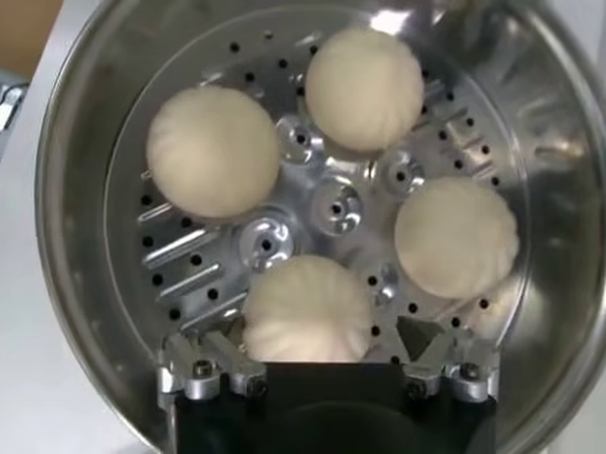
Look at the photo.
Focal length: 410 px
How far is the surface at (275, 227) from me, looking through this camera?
It's roughly 25.2 cm from the lens.
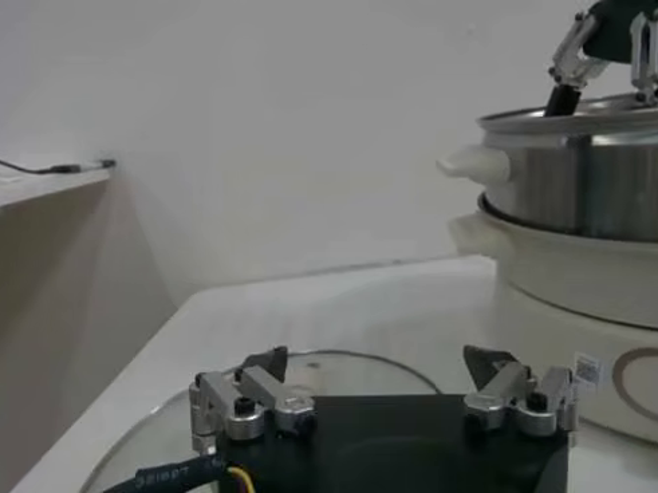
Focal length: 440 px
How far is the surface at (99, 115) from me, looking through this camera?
It's roughly 67.3 cm from the lens.
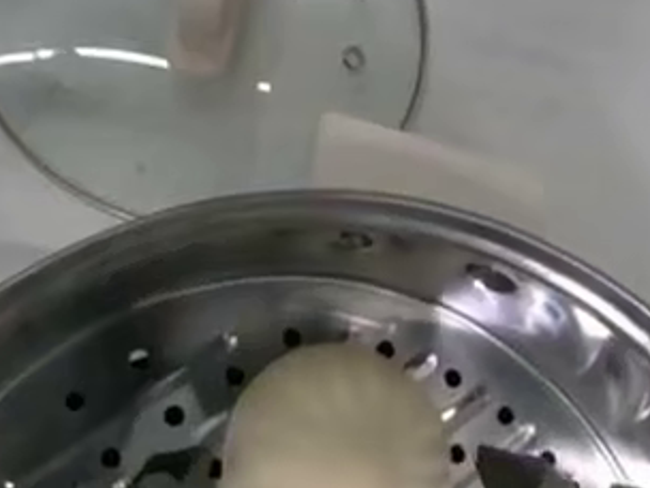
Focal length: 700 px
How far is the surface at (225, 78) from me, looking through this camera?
It's roughly 43.4 cm from the lens.
